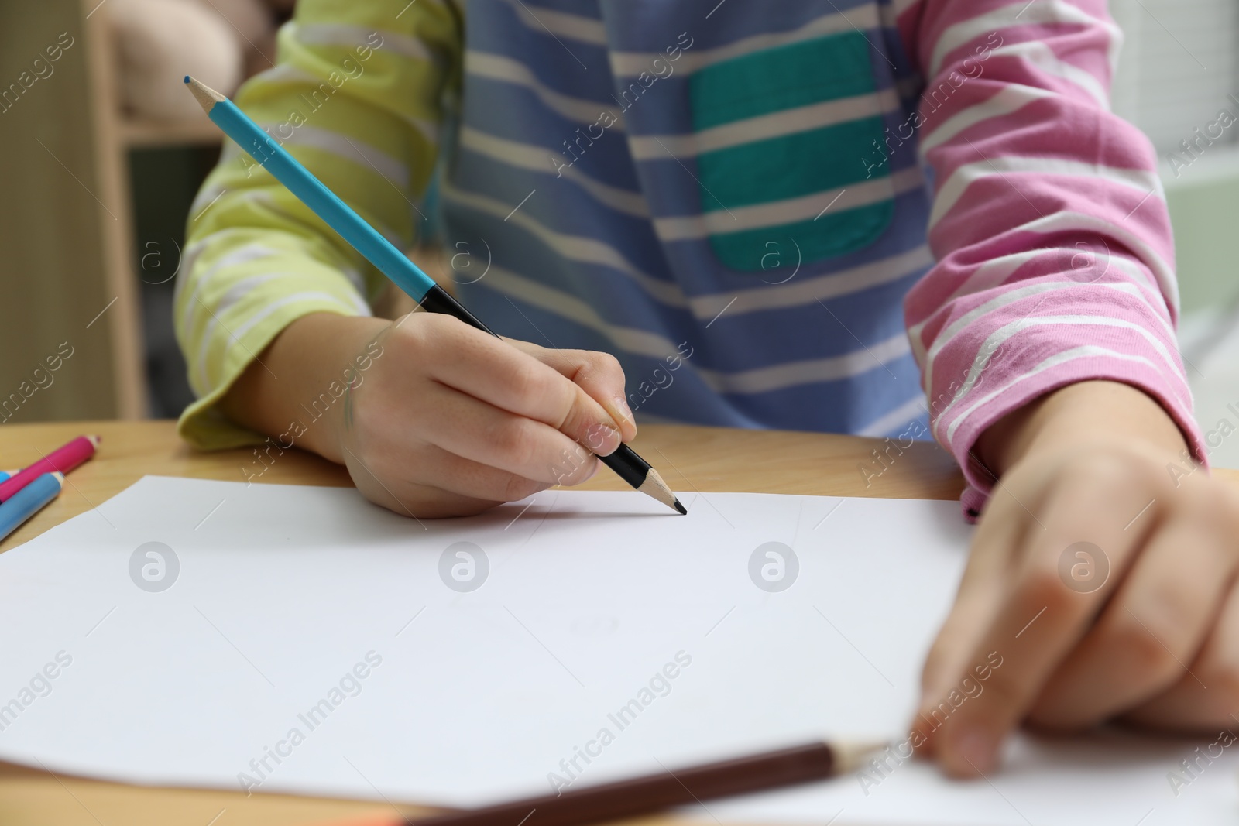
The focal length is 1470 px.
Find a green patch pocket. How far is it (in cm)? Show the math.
Pixel: (791, 151)
Opposite edges: (766, 268), (801, 42)
Span in pixels = √((801 − 766)² + (268 − 42)²) = 229 px
Actual span ≈ 7.6 cm
Depth = focal length × actual span / span in pixels = 1470 × 7.6 / 229 = 48.8 cm
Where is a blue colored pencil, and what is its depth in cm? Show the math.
Pixel: (382, 253)
Opposite edges: (185, 78), (683, 513)
Span in pixels = √((683 − 185)² + (513 − 78)²) = 661 px
Actual span ≈ 17.0 cm
Depth = focal length × actual span / span in pixels = 1470 × 17.0 / 661 = 37.8 cm
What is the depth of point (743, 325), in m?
0.516
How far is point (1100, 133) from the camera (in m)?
0.393
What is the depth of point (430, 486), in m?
0.373
